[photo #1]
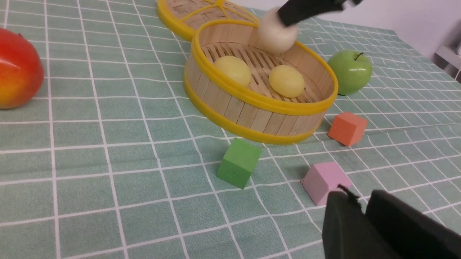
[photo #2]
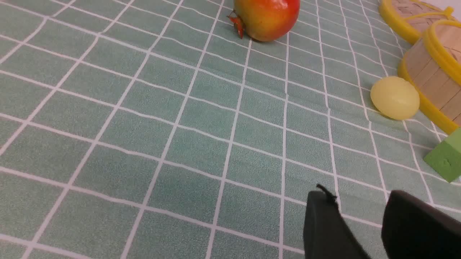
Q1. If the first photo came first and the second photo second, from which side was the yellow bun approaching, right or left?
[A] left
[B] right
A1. [A]

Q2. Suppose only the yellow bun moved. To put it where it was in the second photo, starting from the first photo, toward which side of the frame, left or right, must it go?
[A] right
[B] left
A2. [A]

